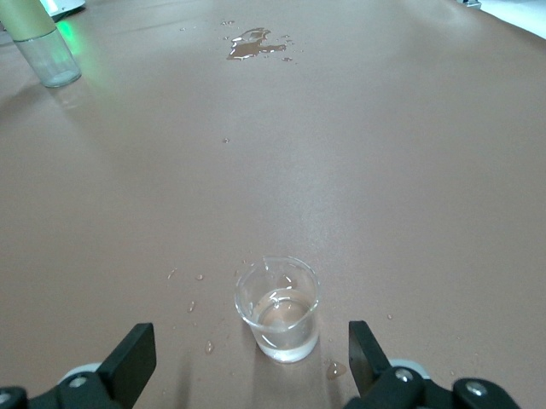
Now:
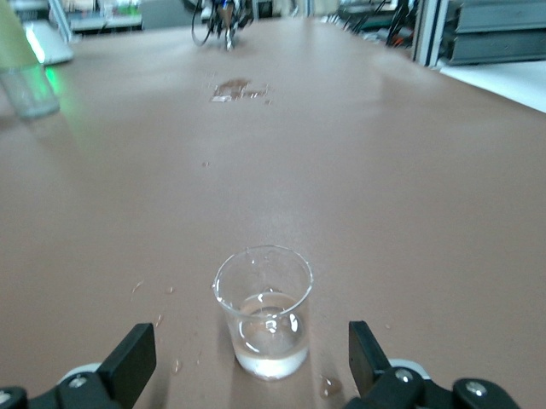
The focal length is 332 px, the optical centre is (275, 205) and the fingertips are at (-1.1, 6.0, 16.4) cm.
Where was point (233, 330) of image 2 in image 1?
[251, 325]
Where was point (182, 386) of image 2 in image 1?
[215, 364]
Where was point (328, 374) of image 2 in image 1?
[335, 359]
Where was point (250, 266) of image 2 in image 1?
[265, 271]
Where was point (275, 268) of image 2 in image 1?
[288, 274]
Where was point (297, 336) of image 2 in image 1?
[307, 329]
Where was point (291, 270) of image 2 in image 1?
[301, 277]
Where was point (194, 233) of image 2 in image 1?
[218, 218]
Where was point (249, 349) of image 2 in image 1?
[266, 342]
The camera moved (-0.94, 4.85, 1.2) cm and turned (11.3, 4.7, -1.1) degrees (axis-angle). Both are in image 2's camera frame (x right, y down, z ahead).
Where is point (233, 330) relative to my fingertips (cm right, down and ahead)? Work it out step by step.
Same point in image 1: (251, 325)
Lens distortion: small
Corrected for the turn = (251, 325) rotated by (-11.3, -4.7, 1.1) degrees = (216, 407)
Disparity in y = 407 - 330 = 77 px
Pixels from centre = 407 - 205 = 202 px
Depth = (focal length · move down - pixels from centre · move ahead) / disparity = (332 · 4.85 - 202 · 1.2) / 77 = (1610.2 - 242.4) / 77 = 1367.8 / 77 = 17.8 cm
Right of the camera = (x - centre x) · depth / focal length = (233 - 275) · 17.8 / 332 = -2.3 cm
Down from the camera = (y - centre y) · depth / focal length = (330 - 205) · 17.8 / 332 = 6.7 cm
From the fingertips = (right, down, depth) - fingertips = (-2.3, 6.7, 17.8) - (-1.1, 6.0, 16.4) = (-1.2, 0.7, 1.4) cm
Between the fingers? maybe
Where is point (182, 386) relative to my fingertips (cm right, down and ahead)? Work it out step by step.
Same point in image 1: (215, 364)
Lens distortion: small
Corrected for the turn = (215, 364) rotated by (-11.3, -4.7, 1.1) degrees = (172, 457)
Disparity in y = 457 - 386 = 71 px
Pixels from centre = 457 - 205 = 252 px
Depth = (focal length · move down - pixels from centre · move ahead) / disparity = (332 · 4.85 - 252 · 1.2) / 71 = (1610.2 - 302.4) / 71 = 1307.8 / 71 = 18.4 cm
Right of the camera = (x - centre x) · depth / focal length = (182 - 275) · 18.4 / 332 = -5.2 cm
Down from the camera = (y - centre y) · depth / focal length = (386 - 205) · 18.4 / 332 = 10.0 cm
From the fingertips = (right, down, depth) - fingertips = (-5.2, 10.0, 18.4) - (-1.1, 6.0, 16.4) = (-4.1, 4.0, 2.0) cm
Between the fingers? no
